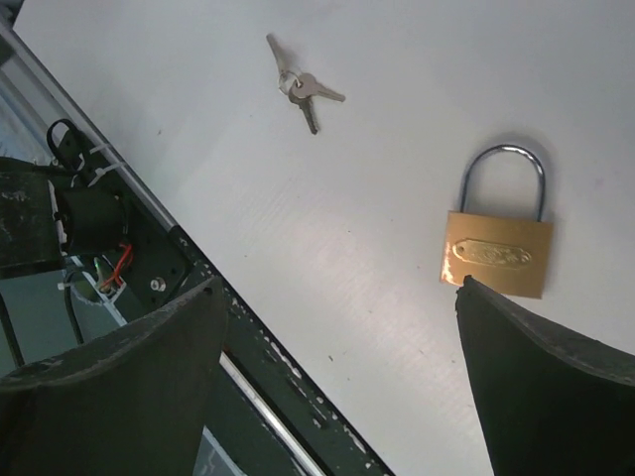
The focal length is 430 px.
From the camera's view, does the brass padlock sit to the right or to the left of the small key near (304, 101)?

right

In the displayed image, does the brass padlock lie down or up relative to the small key?

down

